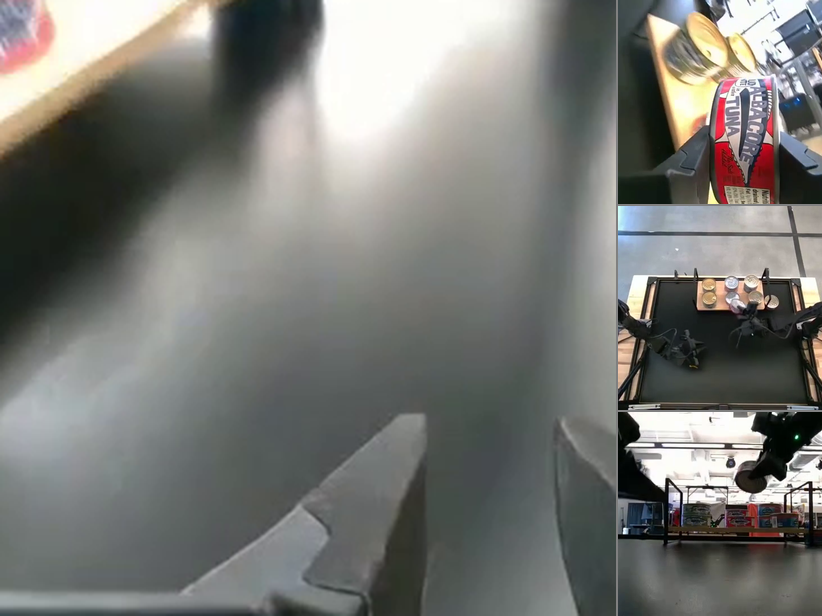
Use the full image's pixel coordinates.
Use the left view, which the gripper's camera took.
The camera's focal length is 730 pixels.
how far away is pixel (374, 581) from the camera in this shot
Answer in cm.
Roughly 6.0cm from the viewpoint.
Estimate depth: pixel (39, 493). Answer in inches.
It's 8.6in away.
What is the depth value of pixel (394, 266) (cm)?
Depth: 27.2cm.
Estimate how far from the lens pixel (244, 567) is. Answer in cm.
About 6.4cm from the camera.
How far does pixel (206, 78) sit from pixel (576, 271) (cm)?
Roughly 23.9cm in a straight line.
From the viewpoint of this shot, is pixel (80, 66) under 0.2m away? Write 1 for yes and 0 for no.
0
